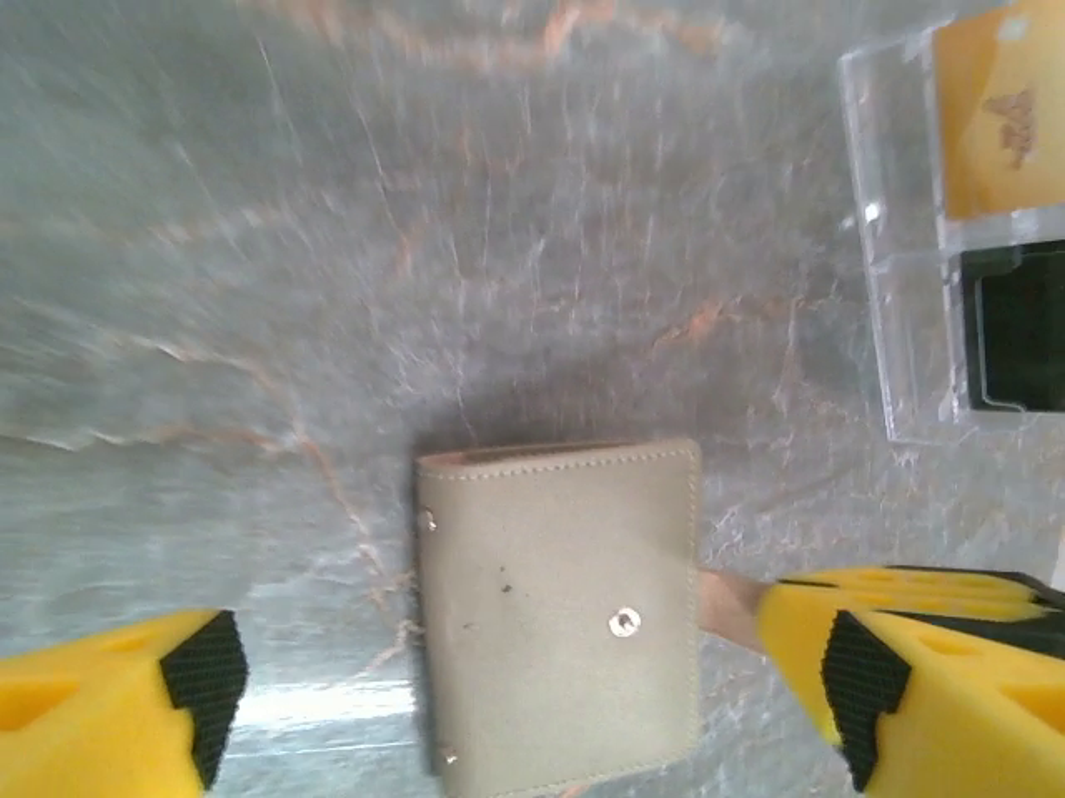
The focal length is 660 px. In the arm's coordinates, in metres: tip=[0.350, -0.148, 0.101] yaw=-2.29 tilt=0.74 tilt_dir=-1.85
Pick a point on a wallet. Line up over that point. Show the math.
Wallet: at (558, 617)
Where the gripper would land: (304, 496)
Gap right in the image: about 0.061 m
Gap up in the image: about -0.042 m
Image right, in the arm's axes = (cos(yaw), sin(yaw)) = (cos(-2.29), sin(-2.29)) = (-0.659, -0.752)
Image up, in the arm's axes = (-sin(yaw), cos(yaw)) = (0.752, -0.659)
Move = gap right * image right + gap up * image up = 0.061 * (-0.659, -0.752) + (-0.042) * (0.752, -0.659) = (-0.072, -0.018) m
Goal = tip + move = (0.350, -0.148) + (-0.072, -0.018) = (0.278, -0.166) m
Distance to move = sqrt((-0.072)^2 + (-0.018)^2) = 0.074 m
Already lined up (within 0.02 m)? 0.074 >= 0.02, so no
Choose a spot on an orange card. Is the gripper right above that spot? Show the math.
Orange card: at (999, 100)
Where the gripper would land: (304, 496)
Gap right in the image: about 0.288 m
Gap up in the image: about 0.129 m
Image right, in the arm's axes = (cos(yaw), sin(yaw)) = (cos(-2.29), sin(-2.29)) = (-0.659, -0.752)
Image up, in the arm's axes = (-sin(yaw), cos(yaw)) = (0.752, -0.659)
Move = gap right * image right + gap up * image up = 0.288 * (-0.659, -0.752) + 0.129 * (0.752, -0.659) = (-0.093, -0.302) m
Goal = tip + move = (0.350, -0.148) + (-0.093, -0.302) = (0.257, -0.450) m
Distance to move = sqrt((-0.093)^2 + (-0.302)^2) = 0.316 m
Lined up (within 0.02 m)? 0.316 >= 0.02, so no
